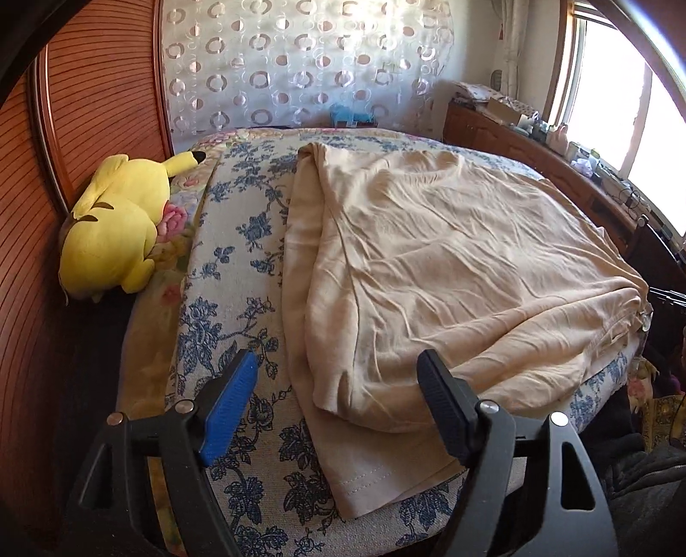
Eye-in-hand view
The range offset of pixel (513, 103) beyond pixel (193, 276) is 112.7 centimeters.
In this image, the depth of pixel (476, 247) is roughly 19.3 centimeters.
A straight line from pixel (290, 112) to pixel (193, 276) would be 199.9 centimeters long.
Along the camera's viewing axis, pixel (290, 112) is 165.2 centimeters out.
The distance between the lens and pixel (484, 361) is 11.8 centimeters.
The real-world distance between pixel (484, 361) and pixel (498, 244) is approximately 13.6 centimeters.
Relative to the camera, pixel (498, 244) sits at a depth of 20.5 centimeters.
